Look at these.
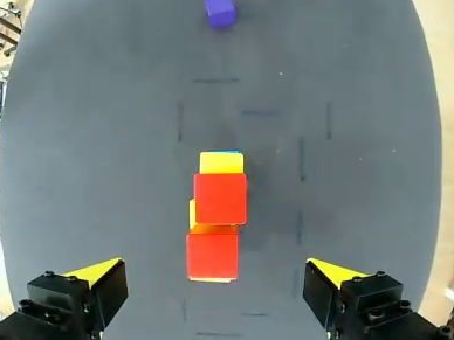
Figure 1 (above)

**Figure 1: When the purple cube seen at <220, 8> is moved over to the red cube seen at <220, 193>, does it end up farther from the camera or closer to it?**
Closer

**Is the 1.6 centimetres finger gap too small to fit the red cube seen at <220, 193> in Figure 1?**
Yes

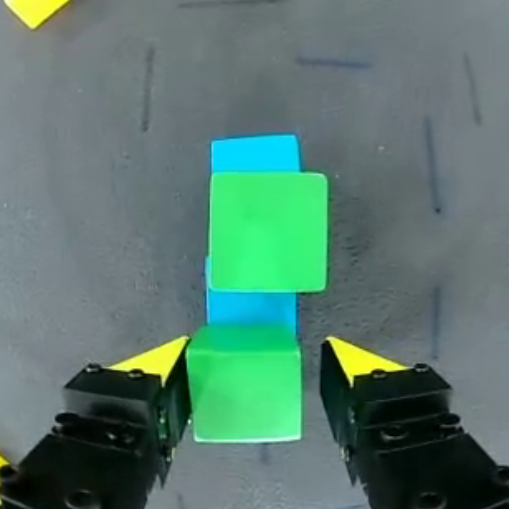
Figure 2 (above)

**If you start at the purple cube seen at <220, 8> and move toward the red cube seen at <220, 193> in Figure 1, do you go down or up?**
Down

